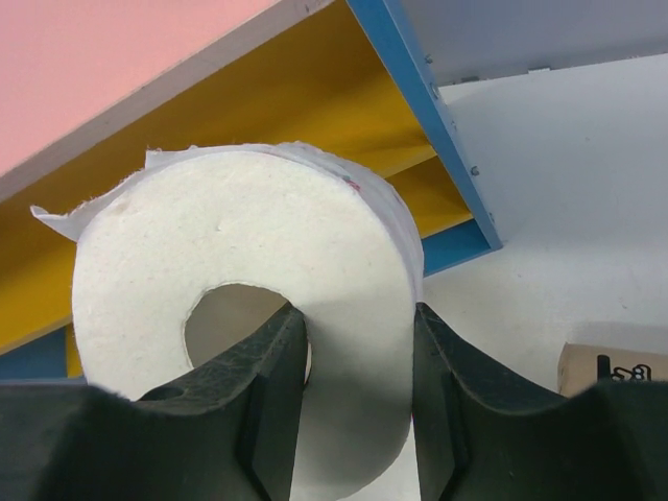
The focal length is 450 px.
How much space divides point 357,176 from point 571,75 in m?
0.482

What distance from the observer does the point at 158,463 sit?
0.048m

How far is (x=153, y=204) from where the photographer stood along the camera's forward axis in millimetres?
126

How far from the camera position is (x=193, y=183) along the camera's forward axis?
0.124 metres

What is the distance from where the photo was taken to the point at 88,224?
0.442ft

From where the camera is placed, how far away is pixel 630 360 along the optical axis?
1.138ft

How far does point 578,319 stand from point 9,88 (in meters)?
0.477

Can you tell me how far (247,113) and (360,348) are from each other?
244 millimetres

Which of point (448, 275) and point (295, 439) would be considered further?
point (448, 275)

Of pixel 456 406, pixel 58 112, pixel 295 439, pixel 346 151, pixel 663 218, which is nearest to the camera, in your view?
pixel 456 406

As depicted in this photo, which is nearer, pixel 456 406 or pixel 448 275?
pixel 456 406

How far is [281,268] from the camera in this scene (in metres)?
0.125

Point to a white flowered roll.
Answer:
(239, 251)

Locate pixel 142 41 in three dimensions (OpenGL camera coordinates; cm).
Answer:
(-7.3, 8.0, -17.8)

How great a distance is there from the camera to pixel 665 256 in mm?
418

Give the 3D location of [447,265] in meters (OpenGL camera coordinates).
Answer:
(0.129, -0.017, -0.506)

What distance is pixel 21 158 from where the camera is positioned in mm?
196

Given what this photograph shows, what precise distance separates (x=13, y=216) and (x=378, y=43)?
1.303 feet
